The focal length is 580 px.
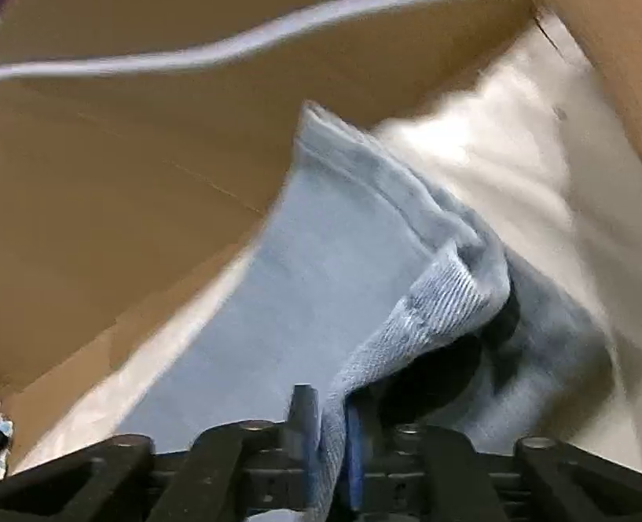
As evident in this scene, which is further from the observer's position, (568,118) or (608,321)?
(568,118)

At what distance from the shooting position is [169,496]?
0.072 m

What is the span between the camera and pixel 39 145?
351mm

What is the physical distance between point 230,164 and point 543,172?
0.211 meters

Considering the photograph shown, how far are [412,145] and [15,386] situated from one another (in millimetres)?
631

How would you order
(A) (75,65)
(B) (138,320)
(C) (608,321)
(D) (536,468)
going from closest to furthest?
(D) (536,468), (C) (608,321), (A) (75,65), (B) (138,320)

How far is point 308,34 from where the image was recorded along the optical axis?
11.21 inches

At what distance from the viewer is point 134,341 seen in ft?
1.509

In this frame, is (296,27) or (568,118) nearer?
(568,118)

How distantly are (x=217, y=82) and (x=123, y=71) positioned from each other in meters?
0.054

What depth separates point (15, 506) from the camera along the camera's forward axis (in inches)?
2.66

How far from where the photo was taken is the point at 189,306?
0.387 meters

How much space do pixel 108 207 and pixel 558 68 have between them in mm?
309

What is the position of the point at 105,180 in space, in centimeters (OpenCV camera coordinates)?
(-14.6, -5.5, 37.5)

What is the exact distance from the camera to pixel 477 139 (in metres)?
0.232

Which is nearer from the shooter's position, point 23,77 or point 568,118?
point 568,118

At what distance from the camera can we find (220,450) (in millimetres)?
87

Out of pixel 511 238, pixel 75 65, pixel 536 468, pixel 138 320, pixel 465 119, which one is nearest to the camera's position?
pixel 536 468

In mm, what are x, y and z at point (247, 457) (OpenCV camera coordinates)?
(-12, 32, 91)

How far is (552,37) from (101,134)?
0.264 m

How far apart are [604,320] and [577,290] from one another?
0.048 ft

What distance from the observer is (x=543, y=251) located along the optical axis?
188mm

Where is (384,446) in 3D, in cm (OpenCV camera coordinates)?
(1.1, 3.2, 9.8)
